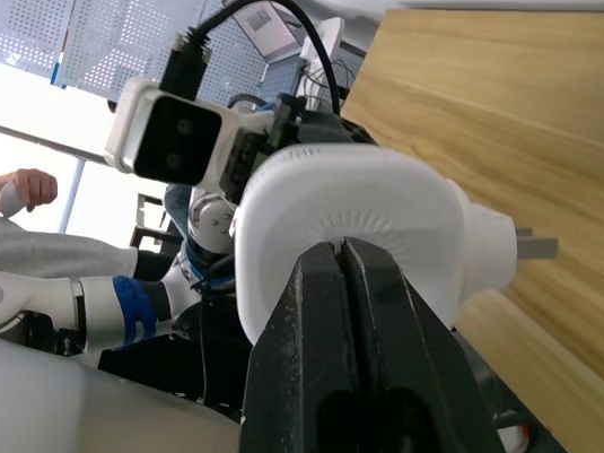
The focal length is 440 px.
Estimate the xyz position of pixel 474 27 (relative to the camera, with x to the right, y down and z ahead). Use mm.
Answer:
(199, -228, 494)

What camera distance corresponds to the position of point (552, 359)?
1.053 feet

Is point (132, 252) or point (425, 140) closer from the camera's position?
point (425, 140)

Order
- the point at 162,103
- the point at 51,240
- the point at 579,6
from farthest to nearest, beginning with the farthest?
the point at 51,240, the point at 579,6, the point at 162,103

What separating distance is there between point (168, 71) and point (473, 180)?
0.329 m

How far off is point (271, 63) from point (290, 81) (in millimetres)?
253

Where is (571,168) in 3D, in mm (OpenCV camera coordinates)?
(214, -46, 345)

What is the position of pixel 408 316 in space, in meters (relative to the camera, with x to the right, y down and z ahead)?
(0.016, 0.014, 0.069)

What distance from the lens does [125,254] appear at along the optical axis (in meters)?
0.912

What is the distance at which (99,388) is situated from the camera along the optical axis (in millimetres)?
317

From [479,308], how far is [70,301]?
0.351 m

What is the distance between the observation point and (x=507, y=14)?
1.482 ft

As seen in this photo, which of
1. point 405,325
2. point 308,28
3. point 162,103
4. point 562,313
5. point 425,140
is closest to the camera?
point 405,325

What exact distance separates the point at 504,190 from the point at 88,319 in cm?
38.2

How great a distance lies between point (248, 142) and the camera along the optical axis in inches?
8.93

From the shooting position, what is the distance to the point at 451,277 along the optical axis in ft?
0.398

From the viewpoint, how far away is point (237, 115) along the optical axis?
0.739ft

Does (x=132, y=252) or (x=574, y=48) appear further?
(x=132, y=252)

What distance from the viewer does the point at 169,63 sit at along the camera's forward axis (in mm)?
209

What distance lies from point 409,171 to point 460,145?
39.2cm

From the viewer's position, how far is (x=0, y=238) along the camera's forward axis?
790 mm

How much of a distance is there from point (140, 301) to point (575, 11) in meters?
0.471

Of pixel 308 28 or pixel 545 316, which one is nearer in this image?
pixel 308 28
